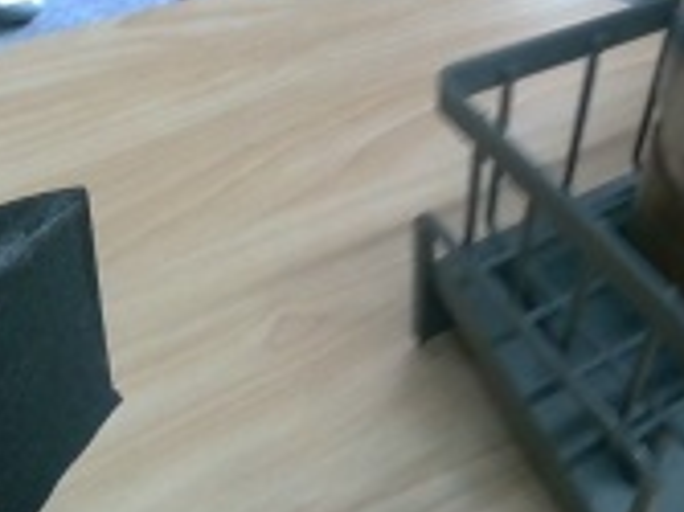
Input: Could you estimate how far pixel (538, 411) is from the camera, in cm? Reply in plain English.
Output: The range from the camera to pixel (538, 411) is 22.6 cm.
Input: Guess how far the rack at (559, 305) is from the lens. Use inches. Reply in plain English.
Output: The camera sees the rack at (559, 305) at a depth of 8.8 in.
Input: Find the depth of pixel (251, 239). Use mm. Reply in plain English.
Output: Relative to the camera, pixel (251, 239) sits at a depth of 306 mm.
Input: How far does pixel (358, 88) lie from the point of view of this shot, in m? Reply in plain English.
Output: The range from the camera to pixel (358, 88) is 0.362 m.
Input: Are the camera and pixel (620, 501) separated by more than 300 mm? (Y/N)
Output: N.
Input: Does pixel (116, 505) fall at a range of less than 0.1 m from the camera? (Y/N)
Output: N.
